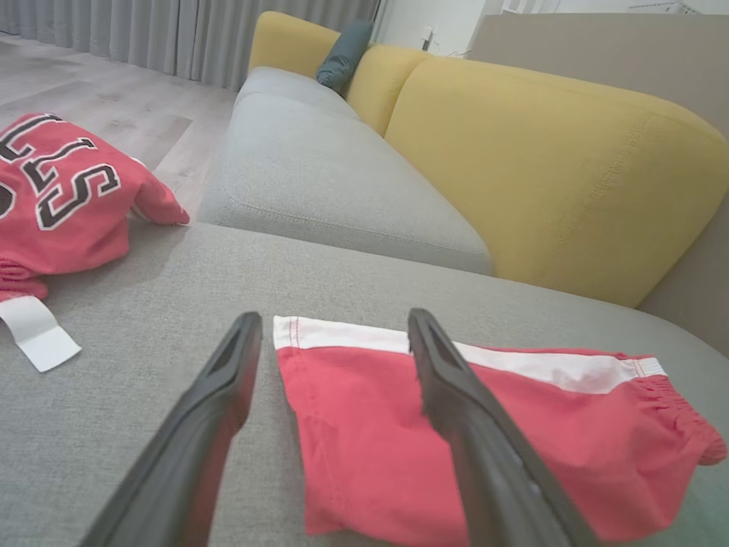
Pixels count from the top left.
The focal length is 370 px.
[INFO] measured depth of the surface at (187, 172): 1463 mm.
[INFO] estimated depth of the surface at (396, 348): 267 mm.
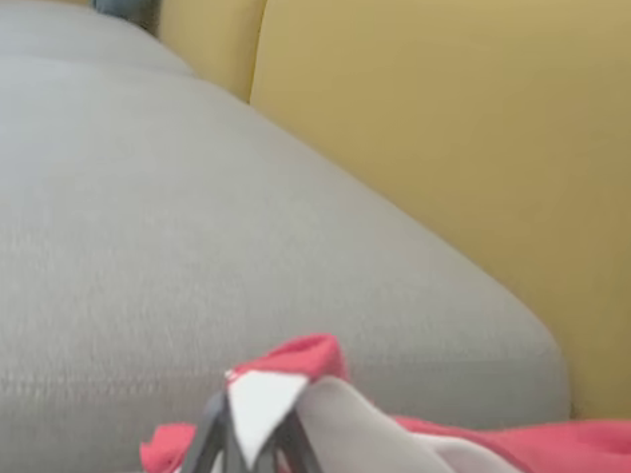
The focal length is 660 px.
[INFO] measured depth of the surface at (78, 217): 567 mm.
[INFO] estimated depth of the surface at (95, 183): 647 mm.
